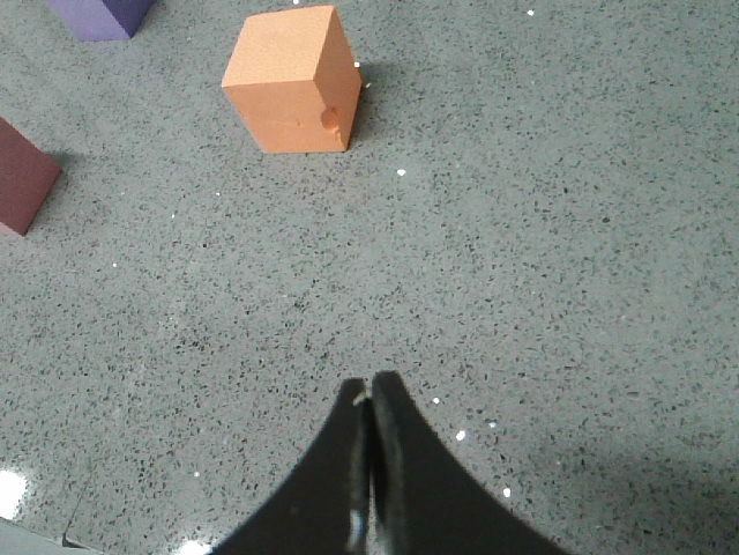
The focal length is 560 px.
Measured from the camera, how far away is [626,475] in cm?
23.5

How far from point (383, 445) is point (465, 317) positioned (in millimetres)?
206

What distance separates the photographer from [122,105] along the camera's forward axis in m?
0.461

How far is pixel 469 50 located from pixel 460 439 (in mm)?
256

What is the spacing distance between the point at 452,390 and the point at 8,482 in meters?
0.254

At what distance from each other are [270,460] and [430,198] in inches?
6.60

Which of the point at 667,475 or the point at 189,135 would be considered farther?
the point at 189,135

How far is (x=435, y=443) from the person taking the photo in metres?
0.086

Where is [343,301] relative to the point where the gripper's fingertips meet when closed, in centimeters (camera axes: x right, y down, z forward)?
(-1.8, -1.2, 19.7)

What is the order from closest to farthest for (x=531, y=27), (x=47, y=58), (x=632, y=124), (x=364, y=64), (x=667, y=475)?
(x=667, y=475) < (x=632, y=124) < (x=531, y=27) < (x=364, y=64) < (x=47, y=58)

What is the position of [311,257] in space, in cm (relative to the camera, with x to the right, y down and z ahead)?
(-3.7, -0.5, 33.6)

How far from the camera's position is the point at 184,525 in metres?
0.279

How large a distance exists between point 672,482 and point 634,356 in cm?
5.4

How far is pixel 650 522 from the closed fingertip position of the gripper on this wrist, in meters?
0.168

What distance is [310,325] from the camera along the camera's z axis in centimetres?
31.3

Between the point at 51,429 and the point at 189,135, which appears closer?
the point at 51,429

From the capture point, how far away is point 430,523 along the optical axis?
0.066 metres

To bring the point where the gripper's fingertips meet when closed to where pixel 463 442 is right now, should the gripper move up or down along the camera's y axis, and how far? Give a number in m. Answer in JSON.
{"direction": "down", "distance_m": 0.049}

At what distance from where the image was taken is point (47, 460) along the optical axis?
318 millimetres

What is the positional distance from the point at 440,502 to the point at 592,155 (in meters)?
0.283

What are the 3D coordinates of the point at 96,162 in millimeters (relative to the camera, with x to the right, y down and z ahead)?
(-212, -78, 435)

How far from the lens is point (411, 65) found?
39.0 cm

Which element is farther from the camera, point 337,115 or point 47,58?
point 47,58

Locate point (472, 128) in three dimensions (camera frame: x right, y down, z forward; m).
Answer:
(0.061, -0.084, 0.348)

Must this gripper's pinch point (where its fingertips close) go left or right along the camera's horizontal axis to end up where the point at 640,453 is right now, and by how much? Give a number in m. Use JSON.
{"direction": "right", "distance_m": 0.110}

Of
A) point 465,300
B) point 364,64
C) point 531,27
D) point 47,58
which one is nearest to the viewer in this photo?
point 465,300

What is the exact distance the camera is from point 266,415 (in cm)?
29.4
